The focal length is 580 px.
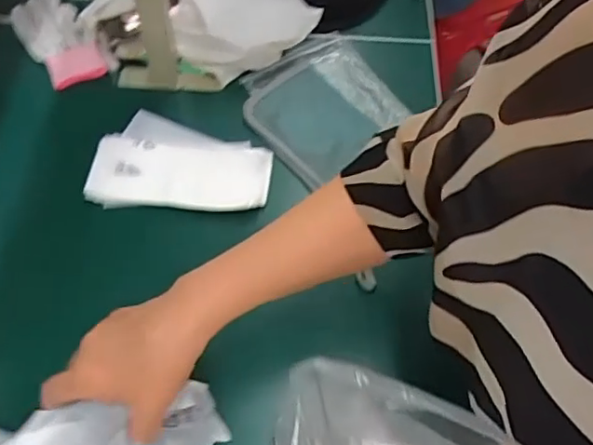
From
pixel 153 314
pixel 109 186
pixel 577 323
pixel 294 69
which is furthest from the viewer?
pixel 294 69

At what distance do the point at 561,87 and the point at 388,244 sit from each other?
0.650 ft

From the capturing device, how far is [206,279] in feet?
1.344

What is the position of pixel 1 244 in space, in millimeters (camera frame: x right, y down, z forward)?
(-361, 25, 688)

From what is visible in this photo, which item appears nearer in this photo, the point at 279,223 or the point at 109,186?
the point at 279,223

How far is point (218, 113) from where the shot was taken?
66.8cm

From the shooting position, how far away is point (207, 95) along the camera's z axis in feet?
2.247

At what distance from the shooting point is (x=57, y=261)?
709 mm

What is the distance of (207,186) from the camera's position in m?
0.616

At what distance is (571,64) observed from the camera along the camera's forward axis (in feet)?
0.780

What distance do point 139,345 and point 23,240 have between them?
0.374 metres

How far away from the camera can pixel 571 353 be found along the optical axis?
244 mm

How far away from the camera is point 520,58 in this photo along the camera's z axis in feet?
0.878

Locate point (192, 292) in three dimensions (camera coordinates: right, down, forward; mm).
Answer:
(-74, 48, 408)

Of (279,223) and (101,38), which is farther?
(101,38)

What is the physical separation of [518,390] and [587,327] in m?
0.061

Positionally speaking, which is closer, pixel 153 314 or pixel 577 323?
pixel 577 323

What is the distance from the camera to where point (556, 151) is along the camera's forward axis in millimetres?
256

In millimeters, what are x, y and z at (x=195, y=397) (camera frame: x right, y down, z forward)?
(-78, 131, 452)

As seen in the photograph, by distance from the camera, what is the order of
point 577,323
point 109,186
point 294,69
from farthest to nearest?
point 294,69
point 109,186
point 577,323

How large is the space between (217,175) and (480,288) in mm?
360

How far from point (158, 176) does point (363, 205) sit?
0.964ft

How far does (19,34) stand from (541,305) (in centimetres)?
69.5
